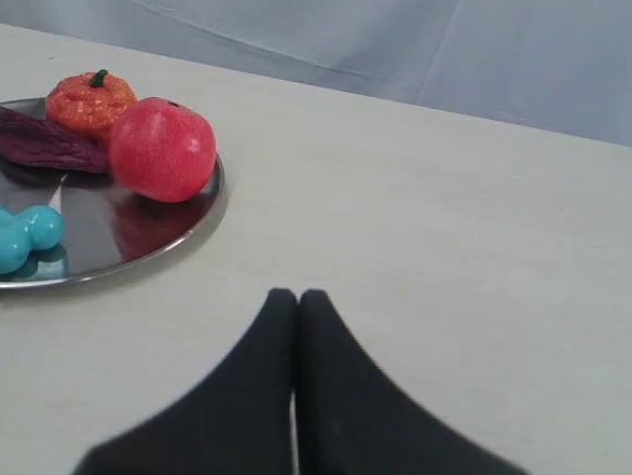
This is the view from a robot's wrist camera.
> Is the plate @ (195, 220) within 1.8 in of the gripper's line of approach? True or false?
False.
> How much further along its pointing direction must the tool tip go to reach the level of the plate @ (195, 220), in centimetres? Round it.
About 28 cm.
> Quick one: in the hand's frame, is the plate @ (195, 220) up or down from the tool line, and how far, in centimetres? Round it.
Down: 9 cm.
